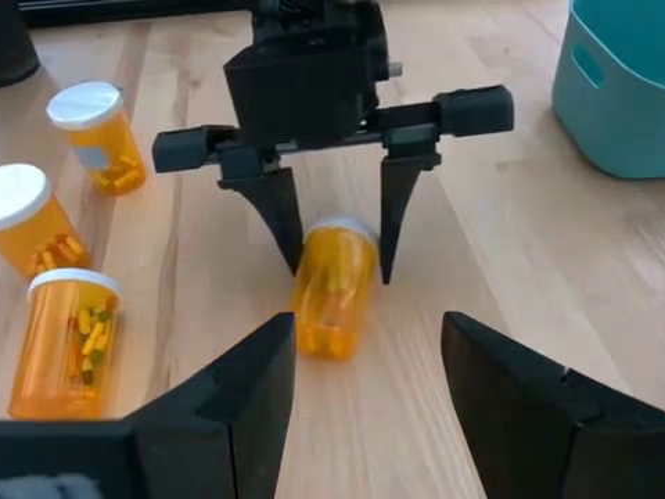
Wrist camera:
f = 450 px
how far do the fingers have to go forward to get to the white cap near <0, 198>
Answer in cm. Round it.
13
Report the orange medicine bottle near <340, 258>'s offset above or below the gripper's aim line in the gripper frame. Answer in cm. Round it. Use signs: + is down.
3
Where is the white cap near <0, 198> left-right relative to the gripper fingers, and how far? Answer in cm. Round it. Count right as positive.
-18
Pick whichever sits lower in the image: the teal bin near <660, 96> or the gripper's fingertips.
the gripper's fingertips
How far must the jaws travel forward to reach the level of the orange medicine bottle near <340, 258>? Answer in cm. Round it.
12
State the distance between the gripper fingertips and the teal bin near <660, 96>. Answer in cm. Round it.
26
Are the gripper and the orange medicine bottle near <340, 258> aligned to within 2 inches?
yes
